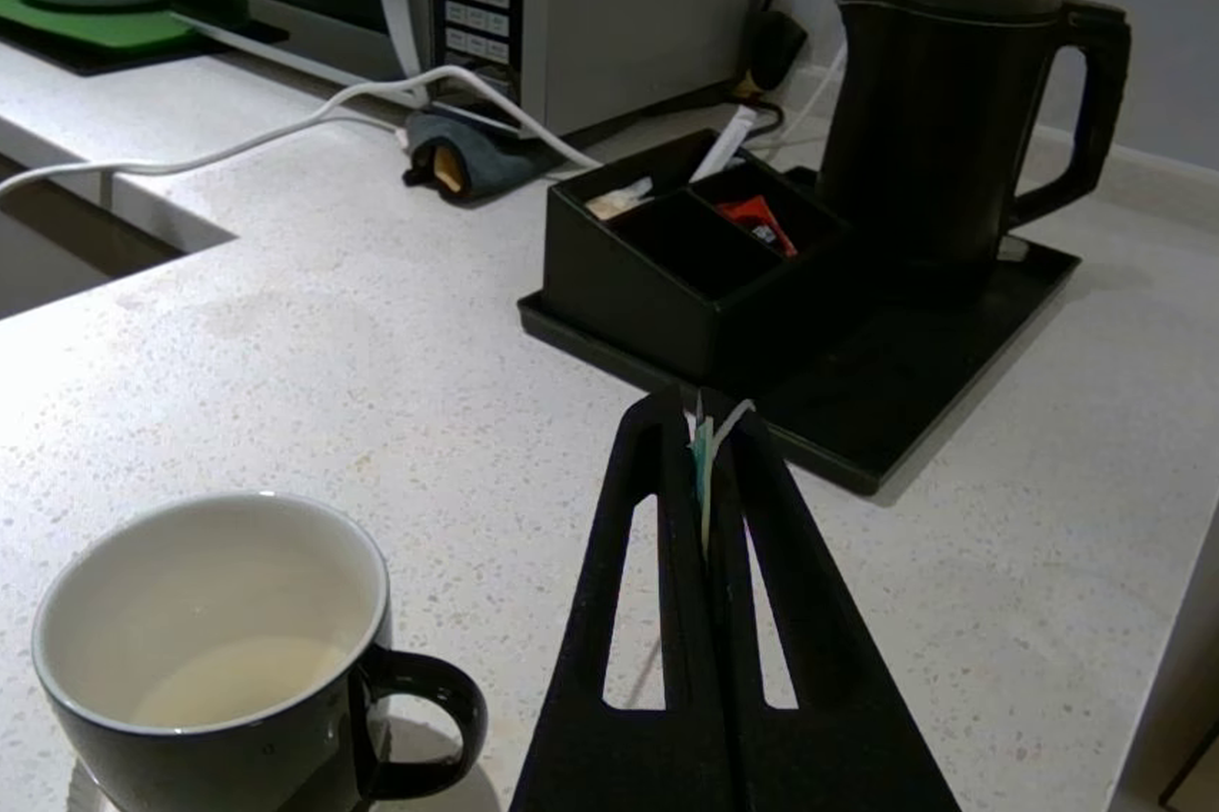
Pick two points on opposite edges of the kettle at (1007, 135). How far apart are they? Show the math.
Physical size ≈ 17.6 cm
Edge pixels: (834, 112), (1109, 149)
Size in the image = √((1109 − 834)² + (149 − 112)²) = 277 px
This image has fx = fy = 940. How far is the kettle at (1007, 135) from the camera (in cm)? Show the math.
Depth = focal length × physical size / size in the image = 940 × 17.6 / 277 = 59.7 cm
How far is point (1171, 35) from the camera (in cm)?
78.2
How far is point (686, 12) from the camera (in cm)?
82.6
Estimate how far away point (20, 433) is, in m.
0.445
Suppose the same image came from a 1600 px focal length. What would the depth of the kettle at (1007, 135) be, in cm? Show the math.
Depth = focal length × physical size / size in the image = 1600 × 17.6 / 277 = 101.7 cm
